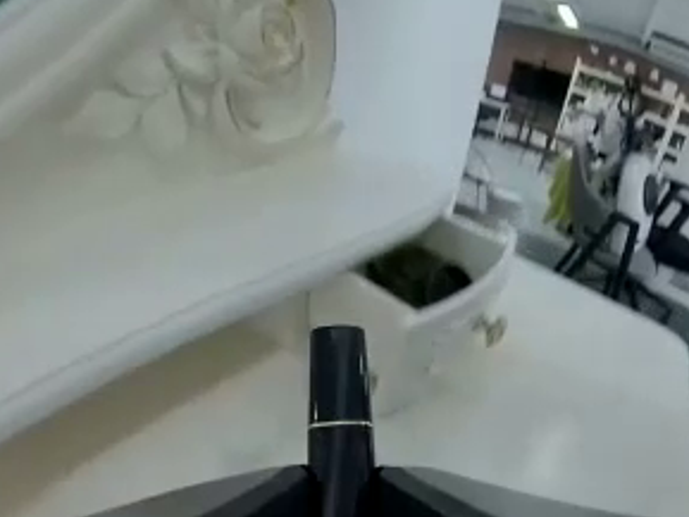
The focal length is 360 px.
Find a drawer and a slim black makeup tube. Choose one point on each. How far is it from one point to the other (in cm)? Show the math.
Drawer: pixel (468, 308), depth ≈ 20.8 cm
Slim black makeup tube: pixel (337, 394), depth ≈ 11.2 cm
Offset across the image ≈ 7.7 cm
Depth offset = 20.8 - 11.2 = 9.6 cm
Total distance = √(offset across the image² + depth offset²) = √(7.7² + 9.6²) = 12.3 cm
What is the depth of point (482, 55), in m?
0.65
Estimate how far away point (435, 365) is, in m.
0.22
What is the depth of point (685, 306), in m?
2.00
